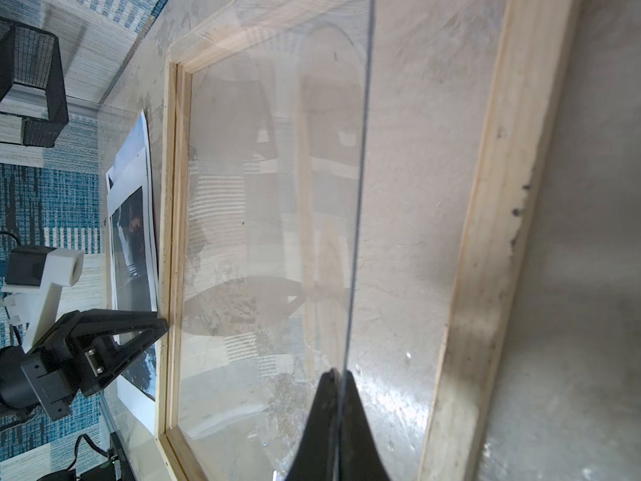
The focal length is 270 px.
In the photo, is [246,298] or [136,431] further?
[136,431]

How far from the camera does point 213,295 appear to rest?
0.891ft

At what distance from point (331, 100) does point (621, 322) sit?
0.501ft

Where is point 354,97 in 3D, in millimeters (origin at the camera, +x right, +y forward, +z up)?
(19, 144, 72)

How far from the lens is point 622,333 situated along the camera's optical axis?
77mm

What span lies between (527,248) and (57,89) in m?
0.64

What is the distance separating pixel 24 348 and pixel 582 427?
1.355 feet

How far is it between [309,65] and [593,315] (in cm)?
17.7

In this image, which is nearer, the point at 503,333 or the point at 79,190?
the point at 503,333

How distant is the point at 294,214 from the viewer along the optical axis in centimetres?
18.2

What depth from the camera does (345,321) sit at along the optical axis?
0.505 ft

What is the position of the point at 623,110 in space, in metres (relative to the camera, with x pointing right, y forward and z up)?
(0.090, 0.075, 0.036)

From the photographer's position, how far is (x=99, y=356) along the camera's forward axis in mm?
289

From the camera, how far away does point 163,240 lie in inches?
12.95

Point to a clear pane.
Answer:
[361, 166]

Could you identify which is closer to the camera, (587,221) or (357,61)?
(587,221)

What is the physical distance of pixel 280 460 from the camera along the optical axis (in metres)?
0.20

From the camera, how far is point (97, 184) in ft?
2.63
